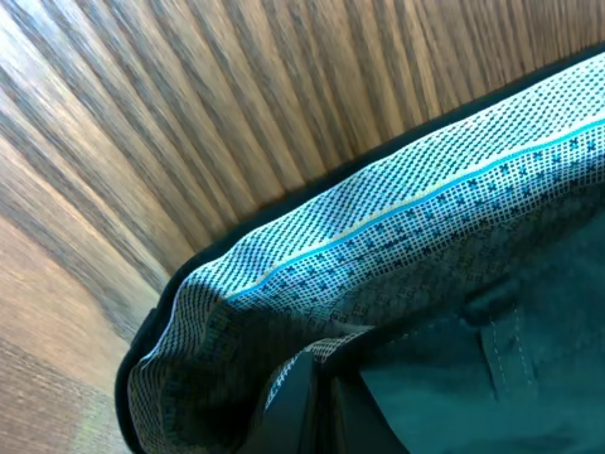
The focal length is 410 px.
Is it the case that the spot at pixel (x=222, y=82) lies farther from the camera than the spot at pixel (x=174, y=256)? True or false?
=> False.
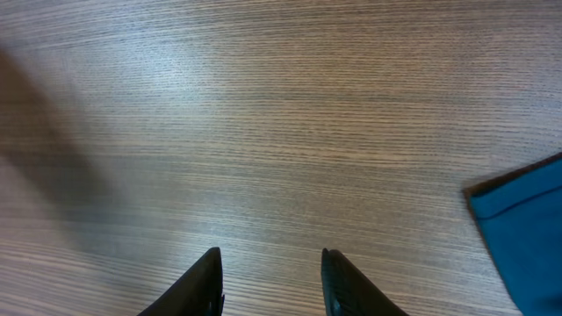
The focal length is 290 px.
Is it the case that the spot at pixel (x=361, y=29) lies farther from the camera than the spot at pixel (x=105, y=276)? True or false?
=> False.
